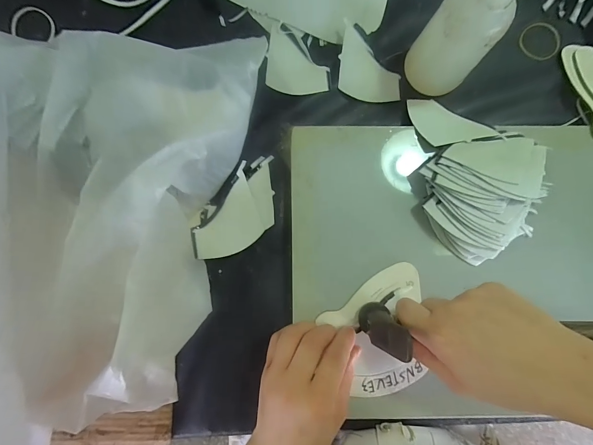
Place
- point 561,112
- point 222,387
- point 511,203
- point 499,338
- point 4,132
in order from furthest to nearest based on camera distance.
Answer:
point 561,112, point 222,387, point 511,203, point 4,132, point 499,338

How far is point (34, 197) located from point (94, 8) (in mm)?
246

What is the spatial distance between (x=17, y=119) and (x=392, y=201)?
33.6 cm

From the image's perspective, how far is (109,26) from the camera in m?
0.325

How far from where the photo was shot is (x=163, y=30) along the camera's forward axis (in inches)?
12.97

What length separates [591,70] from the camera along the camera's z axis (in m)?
0.316

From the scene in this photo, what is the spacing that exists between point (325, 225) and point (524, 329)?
0.572 feet

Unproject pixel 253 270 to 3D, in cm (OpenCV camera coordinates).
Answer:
(-4.5, 5.1, 30.4)

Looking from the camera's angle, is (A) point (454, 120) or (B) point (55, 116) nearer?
(B) point (55, 116)

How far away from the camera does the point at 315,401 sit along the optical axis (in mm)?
213

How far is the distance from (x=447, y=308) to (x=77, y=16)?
1.587 ft

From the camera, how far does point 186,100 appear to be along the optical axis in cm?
25.7

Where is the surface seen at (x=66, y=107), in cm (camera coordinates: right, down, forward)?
(-19.8, -9.9, 24.9)

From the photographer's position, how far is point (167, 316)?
247 mm

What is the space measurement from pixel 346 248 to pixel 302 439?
0.164m

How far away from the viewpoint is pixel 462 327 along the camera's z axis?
0.199m

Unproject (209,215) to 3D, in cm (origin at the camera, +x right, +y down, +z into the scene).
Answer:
(-9.0, -0.8, 30.0)

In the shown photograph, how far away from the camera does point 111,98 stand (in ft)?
0.836

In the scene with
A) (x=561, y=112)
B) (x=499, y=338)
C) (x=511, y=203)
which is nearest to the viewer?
(x=499, y=338)

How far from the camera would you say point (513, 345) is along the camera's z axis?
190mm

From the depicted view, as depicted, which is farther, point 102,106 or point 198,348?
point 198,348

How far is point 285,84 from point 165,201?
0.183 metres

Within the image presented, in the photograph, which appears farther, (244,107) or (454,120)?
(454,120)
